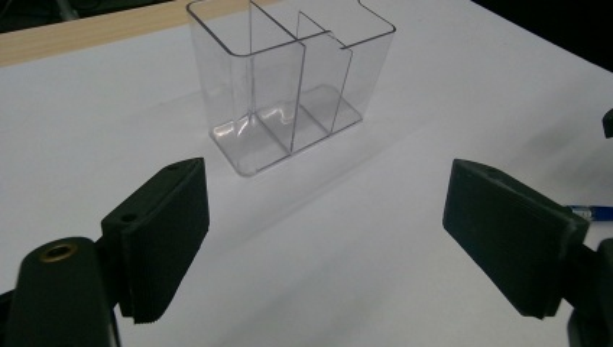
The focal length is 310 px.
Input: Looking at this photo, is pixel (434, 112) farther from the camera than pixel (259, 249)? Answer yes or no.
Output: Yes
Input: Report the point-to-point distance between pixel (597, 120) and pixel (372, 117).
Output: 9.8 inches
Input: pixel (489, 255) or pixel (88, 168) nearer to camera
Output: Pixel (489, 255)
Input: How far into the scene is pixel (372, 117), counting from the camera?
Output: 11.4 inches
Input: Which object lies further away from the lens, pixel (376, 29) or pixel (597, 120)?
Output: Pixel (597, 120)
